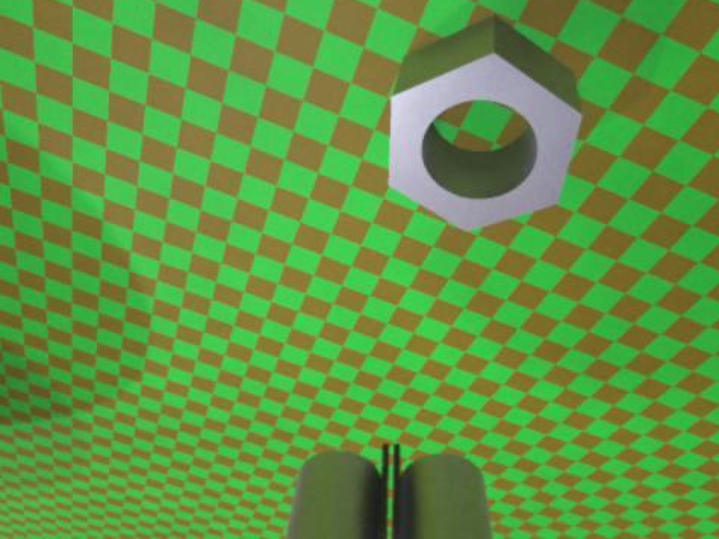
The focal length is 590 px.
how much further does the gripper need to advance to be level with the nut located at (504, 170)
7.3 centimeters

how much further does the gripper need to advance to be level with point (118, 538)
18.2 centimeters

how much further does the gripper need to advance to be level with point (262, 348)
11.6 centimeters

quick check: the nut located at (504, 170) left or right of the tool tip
right

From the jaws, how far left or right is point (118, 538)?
left 17.0 centimeters

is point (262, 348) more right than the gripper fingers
nope

